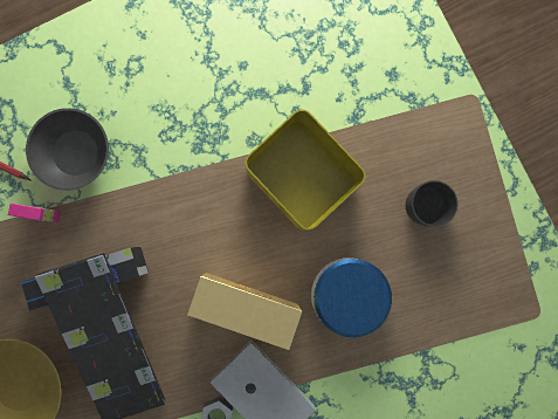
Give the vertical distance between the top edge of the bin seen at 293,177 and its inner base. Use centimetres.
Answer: Approx. 5.0 centimetres.
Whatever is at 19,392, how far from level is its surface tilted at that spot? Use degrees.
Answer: Approx. 0 degrees.
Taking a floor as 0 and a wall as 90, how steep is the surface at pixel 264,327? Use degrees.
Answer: Approx. 0 degrees.
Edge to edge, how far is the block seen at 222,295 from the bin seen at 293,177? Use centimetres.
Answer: Approx. 8.1 centimetres.
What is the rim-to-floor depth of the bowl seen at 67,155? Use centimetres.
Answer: Approx. 2.6 centimetres.
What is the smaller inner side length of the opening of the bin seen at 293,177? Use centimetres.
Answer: Approx. 8.7 centimetres.
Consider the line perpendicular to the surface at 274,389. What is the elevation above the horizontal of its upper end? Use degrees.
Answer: Approx. 90 degrees.
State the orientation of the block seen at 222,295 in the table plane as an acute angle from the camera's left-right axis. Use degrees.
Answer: Approx. 19 degrees.
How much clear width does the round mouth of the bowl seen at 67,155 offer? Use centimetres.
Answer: Approx. 8.5 centimetres.
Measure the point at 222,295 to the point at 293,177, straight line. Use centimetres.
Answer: Approx. 16.0 centimetres.
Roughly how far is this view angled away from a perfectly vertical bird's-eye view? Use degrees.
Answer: Approx. 4 degrees.
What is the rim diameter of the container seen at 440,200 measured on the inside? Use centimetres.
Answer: Approx. 4.7 centimetres.
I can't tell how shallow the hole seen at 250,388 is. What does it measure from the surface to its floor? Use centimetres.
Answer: Approx. 1.8 centimetres.
